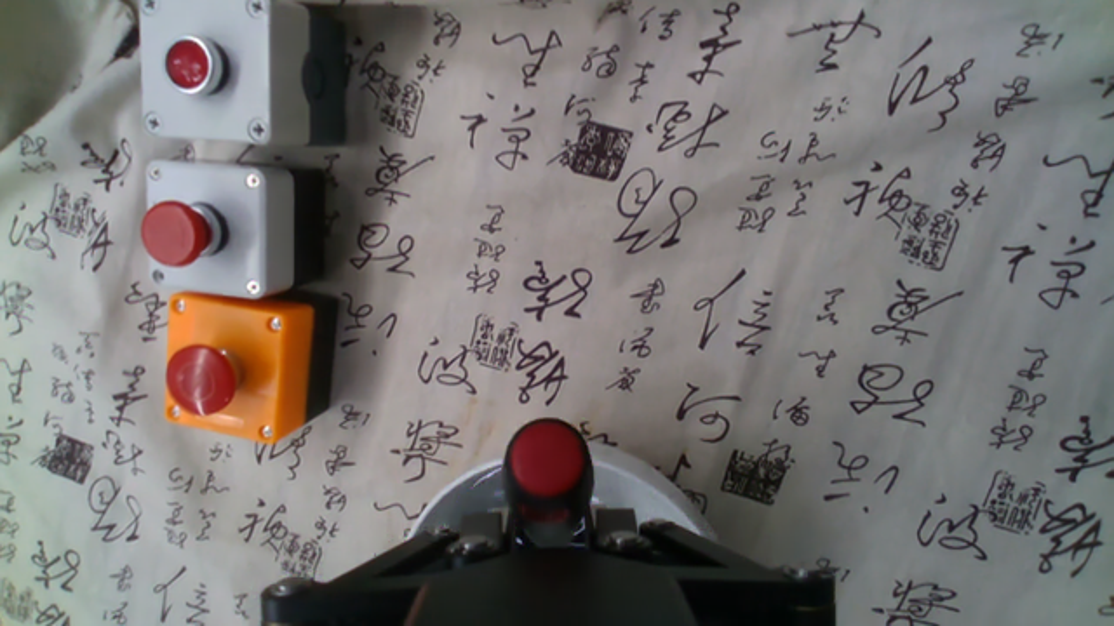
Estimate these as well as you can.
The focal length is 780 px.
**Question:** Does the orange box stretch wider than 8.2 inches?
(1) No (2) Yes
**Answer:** 1

